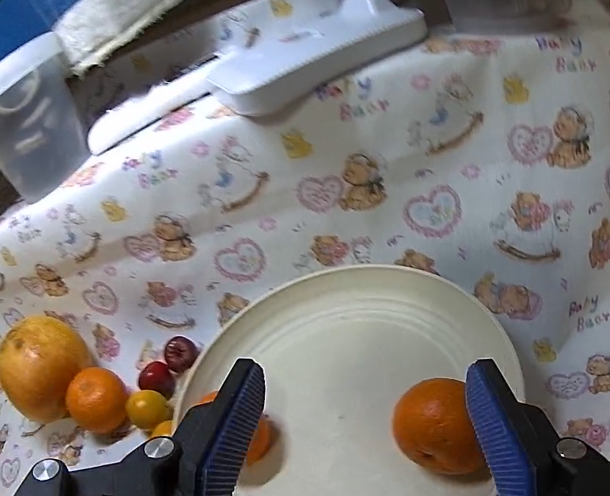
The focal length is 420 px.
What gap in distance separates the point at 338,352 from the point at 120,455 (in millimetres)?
178

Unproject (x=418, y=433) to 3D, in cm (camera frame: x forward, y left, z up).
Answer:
(15.8, -4.7, -7.9)

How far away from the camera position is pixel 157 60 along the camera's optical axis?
31.4 cm

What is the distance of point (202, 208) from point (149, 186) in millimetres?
39

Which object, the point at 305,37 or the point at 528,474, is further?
the point at 305,37

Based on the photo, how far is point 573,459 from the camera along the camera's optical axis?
0.060m

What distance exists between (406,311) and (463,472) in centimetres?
11.3

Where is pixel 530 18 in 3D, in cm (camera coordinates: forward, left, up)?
(19.3, -12.9, 14.0)

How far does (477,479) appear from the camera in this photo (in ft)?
0.513

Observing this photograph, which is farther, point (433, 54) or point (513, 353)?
point (433, 54)

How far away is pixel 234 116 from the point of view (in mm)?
230

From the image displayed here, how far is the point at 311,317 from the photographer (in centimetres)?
27.4

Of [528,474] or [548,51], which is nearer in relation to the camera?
[528,474]

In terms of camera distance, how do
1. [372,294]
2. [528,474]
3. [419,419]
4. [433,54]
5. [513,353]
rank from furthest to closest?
[372,294] → [433,54] → [513,353] → [419,419] → [528,474]

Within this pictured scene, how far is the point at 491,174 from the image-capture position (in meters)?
0.229

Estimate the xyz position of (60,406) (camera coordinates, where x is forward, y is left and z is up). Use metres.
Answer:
(0.263, 0.194, -0.118)

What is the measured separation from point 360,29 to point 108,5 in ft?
0.551

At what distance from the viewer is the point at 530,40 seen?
192 mm

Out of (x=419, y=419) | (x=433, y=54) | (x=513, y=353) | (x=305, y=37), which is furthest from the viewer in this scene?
(x=305, y=37)

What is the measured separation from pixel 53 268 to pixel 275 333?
193 millimetres

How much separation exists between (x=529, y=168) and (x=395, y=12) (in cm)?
12.6

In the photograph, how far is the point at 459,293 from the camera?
22.7 centimetres

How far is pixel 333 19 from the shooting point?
9.40 inches
